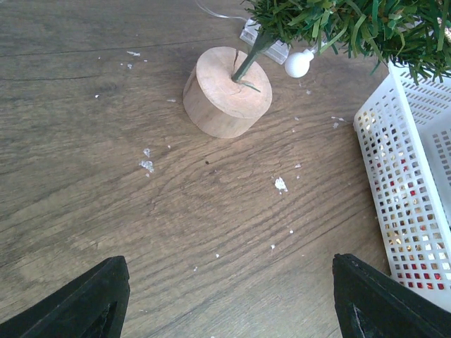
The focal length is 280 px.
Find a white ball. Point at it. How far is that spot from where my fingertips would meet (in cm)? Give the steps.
Where the fingertips would meet: pixel (230, 272), depth ~ 9.5 cm
White ball: pixel (298, 63), depth ~ 17.2 cm
Ahead = object depth - fingertip depth = 17.2 - 9.5 = 7.7 cm
Right of the fingertips ~ 4.3 cm
Down from the fingertips ~ -10.2 cm
Total distance = sqrt(ahead**2 + right**2 + down**2) = sqrt(7.7**2 + 4.3**2 + (-10.2)**2) = 13.5 cm
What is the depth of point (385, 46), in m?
0.18
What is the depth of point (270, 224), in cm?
32.0
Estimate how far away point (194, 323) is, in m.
0.25
